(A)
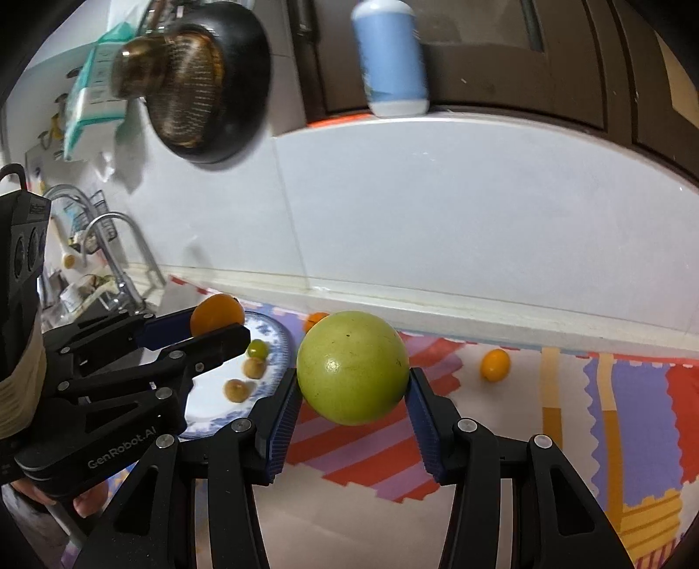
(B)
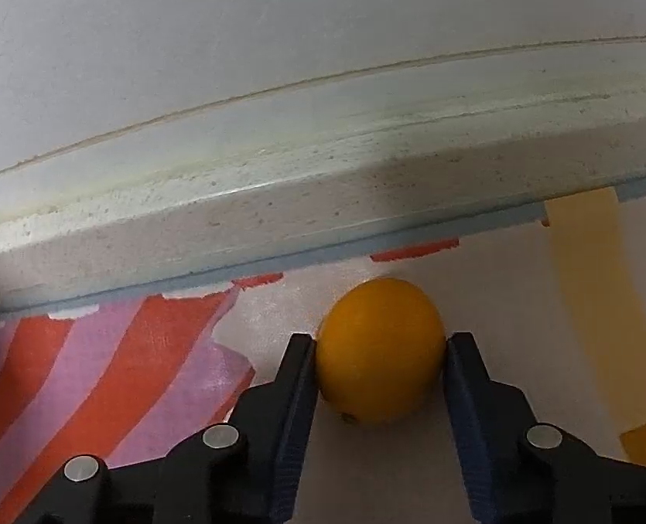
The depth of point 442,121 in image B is 123 millimetres.
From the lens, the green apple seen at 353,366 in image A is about 97 millimetres away.
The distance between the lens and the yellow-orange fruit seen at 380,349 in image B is 109 millimetres.
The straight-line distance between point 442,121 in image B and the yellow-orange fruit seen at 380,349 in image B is 63 millimetres.
